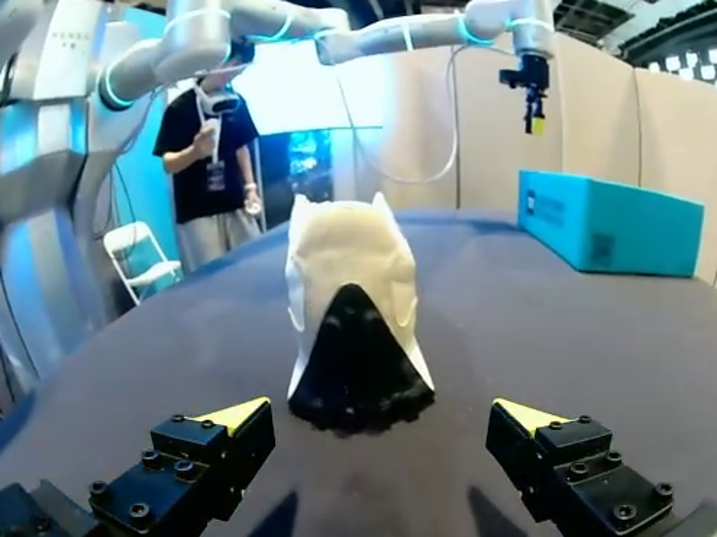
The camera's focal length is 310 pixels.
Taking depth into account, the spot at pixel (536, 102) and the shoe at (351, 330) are 66.7 cm apart.
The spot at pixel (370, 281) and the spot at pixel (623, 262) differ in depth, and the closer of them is the spot at pixel (370, 281).
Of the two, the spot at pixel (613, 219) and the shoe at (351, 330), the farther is the spot at pixel (613, 219).
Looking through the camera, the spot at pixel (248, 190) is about 136.9 cm away.
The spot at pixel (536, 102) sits 51.1 cm from the camera.
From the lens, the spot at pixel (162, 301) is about 37.2 cm away.
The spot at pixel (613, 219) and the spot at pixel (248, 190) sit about 140.7 cm from each other.
